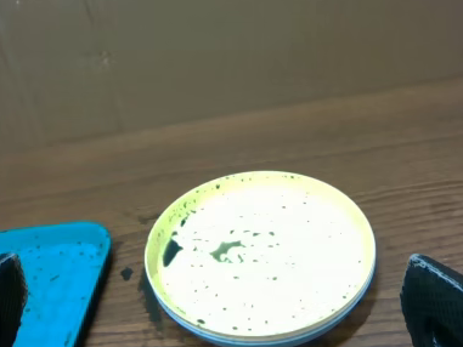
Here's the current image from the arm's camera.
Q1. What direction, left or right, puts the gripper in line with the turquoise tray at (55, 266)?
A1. left

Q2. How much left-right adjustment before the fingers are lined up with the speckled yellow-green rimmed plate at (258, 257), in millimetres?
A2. right 38 millimetres

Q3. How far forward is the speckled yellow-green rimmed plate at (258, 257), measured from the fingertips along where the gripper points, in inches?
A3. 7.2 inches

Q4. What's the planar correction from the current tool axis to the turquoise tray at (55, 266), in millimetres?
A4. left 151 millimetres / down 204 millimetres

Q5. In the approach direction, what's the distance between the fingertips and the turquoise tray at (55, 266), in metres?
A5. 0.216 metres

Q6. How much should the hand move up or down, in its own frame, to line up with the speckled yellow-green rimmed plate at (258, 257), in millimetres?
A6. down 161 millimetres

